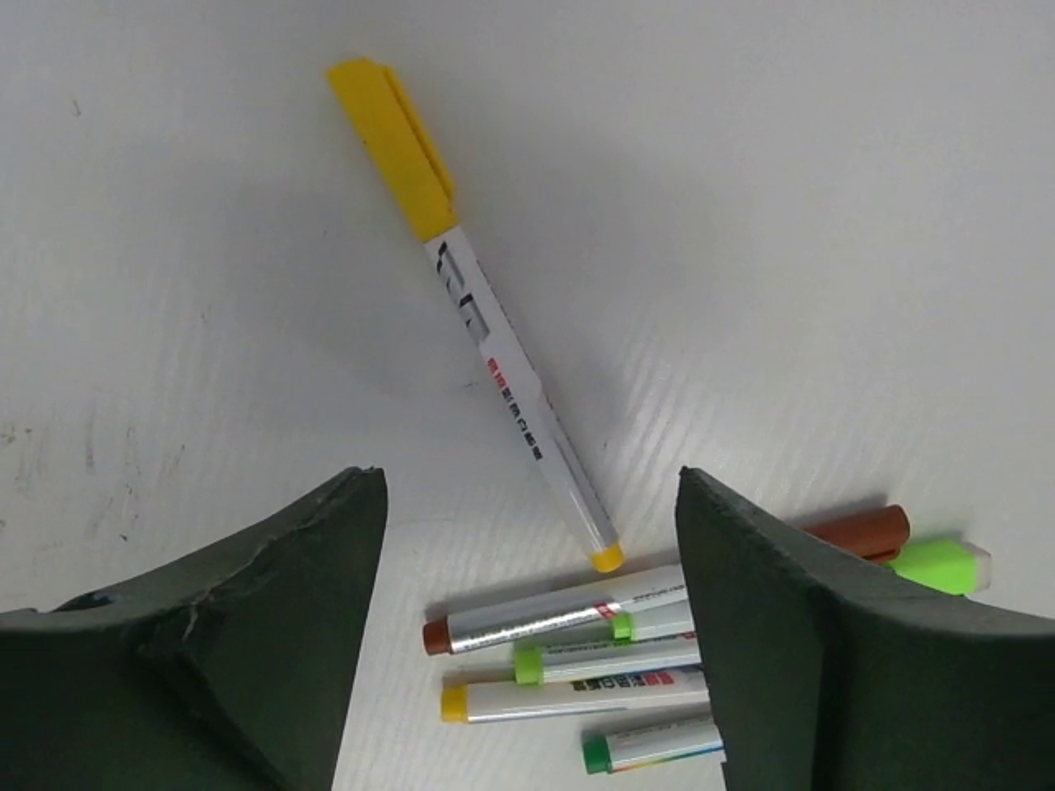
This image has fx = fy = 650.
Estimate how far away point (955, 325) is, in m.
0.179
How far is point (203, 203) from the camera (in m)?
0.152
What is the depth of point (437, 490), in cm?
17.6
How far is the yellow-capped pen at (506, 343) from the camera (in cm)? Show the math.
Physical span ≈ 14.3 cm
Edge pixels: (352, 60), (624, 559)
Apparent span = √((624 − 352)² + (559 − 60)²) = 568 px
Depth = focal length × physical span / apparent span = 650 × 14.3 / 568 = 16.4 cm
